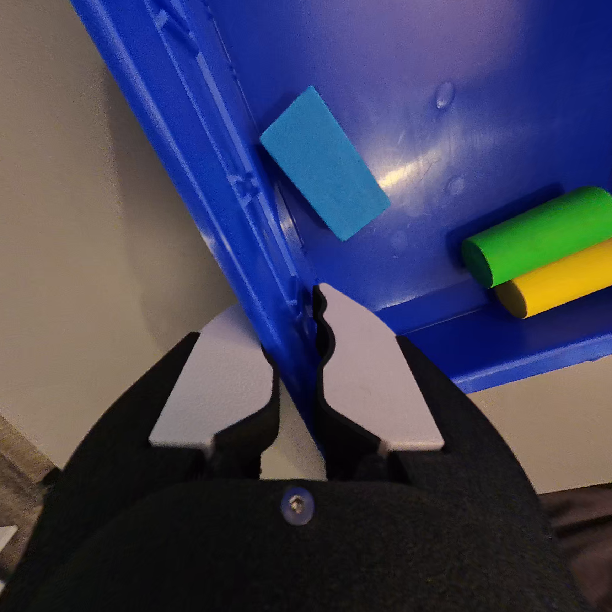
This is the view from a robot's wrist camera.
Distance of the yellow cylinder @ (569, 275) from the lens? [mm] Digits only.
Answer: 153
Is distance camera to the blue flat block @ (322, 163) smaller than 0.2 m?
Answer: yes
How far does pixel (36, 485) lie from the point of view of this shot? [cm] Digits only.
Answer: 143.6
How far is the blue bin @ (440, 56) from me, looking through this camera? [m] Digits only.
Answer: 0.132
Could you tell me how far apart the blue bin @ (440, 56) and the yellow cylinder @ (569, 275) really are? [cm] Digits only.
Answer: 12.7
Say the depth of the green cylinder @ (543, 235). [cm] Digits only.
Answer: 14.5
